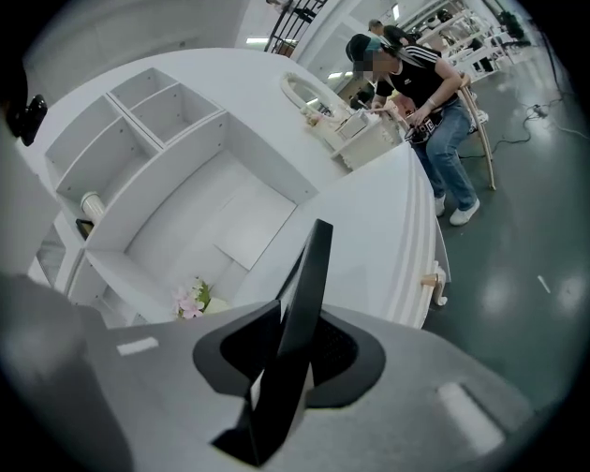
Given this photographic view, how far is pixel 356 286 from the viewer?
149 millimetres

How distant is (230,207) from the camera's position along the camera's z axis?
617mm

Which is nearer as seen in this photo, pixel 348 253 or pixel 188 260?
pixel 348 253

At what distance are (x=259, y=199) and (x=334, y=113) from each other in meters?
1.180

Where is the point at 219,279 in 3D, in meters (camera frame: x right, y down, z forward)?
(-0.321, 0.187, 0.549)

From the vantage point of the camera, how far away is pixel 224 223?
0.594 meters

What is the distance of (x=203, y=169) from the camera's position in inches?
22.45

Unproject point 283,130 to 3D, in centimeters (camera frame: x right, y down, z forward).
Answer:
(-7.7, -70.2, 80.7)

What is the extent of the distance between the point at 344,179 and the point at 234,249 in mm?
513

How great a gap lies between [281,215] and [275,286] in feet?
1.404

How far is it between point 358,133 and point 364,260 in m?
0.935

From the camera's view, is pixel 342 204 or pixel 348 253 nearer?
pixel 348 253

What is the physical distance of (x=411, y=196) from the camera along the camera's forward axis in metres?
0.176

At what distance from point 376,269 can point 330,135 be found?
1.076 m

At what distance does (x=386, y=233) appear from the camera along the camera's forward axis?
16.3cm

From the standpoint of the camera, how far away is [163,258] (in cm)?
46.1

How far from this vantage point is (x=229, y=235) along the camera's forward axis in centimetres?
59.1

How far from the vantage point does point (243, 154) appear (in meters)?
0.587

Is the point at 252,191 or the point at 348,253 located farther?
the point at 252,191

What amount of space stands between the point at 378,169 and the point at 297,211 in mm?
410

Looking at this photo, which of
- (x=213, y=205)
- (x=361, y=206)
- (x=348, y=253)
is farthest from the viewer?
(x=213, y=205)

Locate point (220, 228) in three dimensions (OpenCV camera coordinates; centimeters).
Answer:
(-33.1, -3.5, 58.5)

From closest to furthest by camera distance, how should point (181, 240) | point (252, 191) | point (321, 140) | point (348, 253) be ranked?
point (348, 253)
point (181, 240)
point (252, 191)
point (321, 140)
